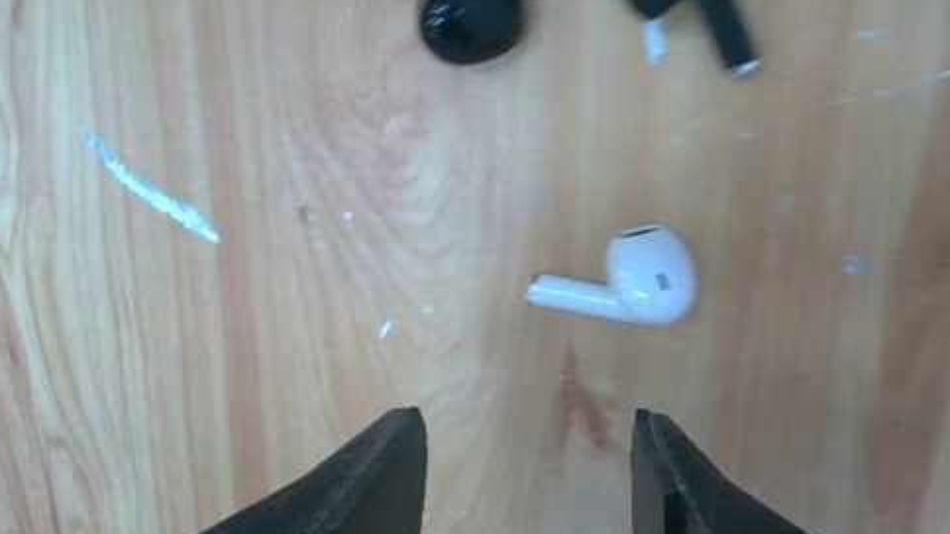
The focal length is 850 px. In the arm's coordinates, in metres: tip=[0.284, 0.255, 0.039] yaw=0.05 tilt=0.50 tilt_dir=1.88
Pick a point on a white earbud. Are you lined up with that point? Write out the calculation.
White earbud: pixel (621, 279)
Spot straight below the gripper: (541, 371)
Offset right in the image ≈ 0.016 m
Offset up in the image ≈ 0.023 m
Image right, in the arm's axes = (cos(yaw), sin(yaw)) = (cos(0.05), sin(0.05)) = (0.999, 0.050)
Image up, in the arm's axes = (-sin(yaw), cos(yaw)) = (-0.050, 0.999)
Move = offset right × image right + offset up × image up = 0.016 × (0.999, 0.050) + 0.023 × (-0.050, 0.999) = (0.015, 0.024) m
Target = tip + move = (0.284, 0.255) + (0.015, 0.024) = (0.299, 0.279) m
Distance to move = √(0.015² + 0.024²) = 0.028 m
Lined up (within 0.02 m)? 0.028 ≥ 0.02, so no
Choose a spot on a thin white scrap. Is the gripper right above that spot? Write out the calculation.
Thin white scrap: pixel (150, 191)
Spot straight below the gripper: (541, 371)
Offset right in the image ≈ -0.082 m
Offset up in the image ≈ 0.035 m
Image right, in the arm's axes = (cos(yaw), sin(yaw)) = (cos(0.05), sin(0.05)) = (0.999, 0.050)
Image up, in the arm's axes = (-sin(yaw), cos(yaw)) = (-0.050, 0.999)
Move = offset right × image right + offset up × image up = -0.082 × (0.999, 0.050) + 0.035 × (-0.050, 0.999) = (-0.084, 0.031) m
Target = tip + move = (0.284, 0.255) + (-0.084, 0.031) = (0.200, 0.286) m
Distance to move = √((-0.084)² + 0.031²) = 0.090 m
Lined up (within 0.02 m)? 0.090 ≥ 0.02, so no
